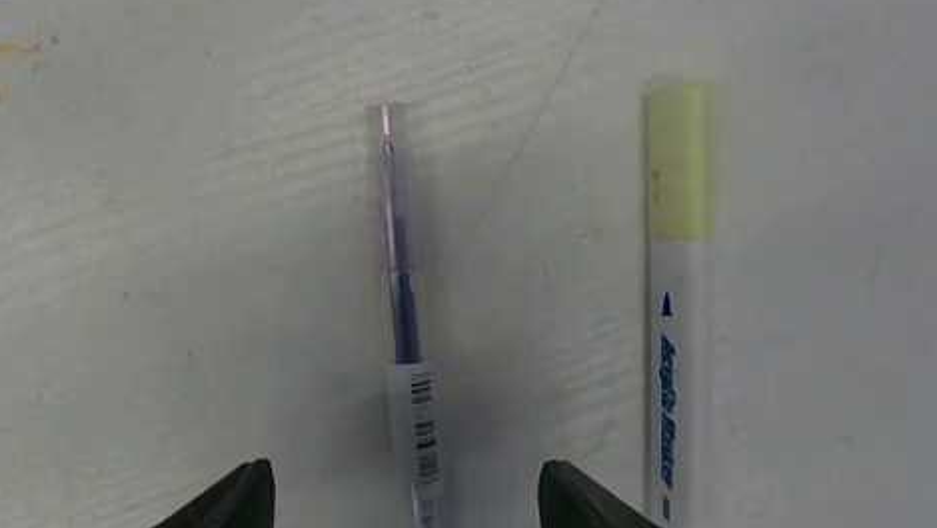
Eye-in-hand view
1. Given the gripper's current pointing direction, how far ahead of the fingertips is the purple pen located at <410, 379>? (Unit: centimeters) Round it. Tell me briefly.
About 2 centimetres along the axis.
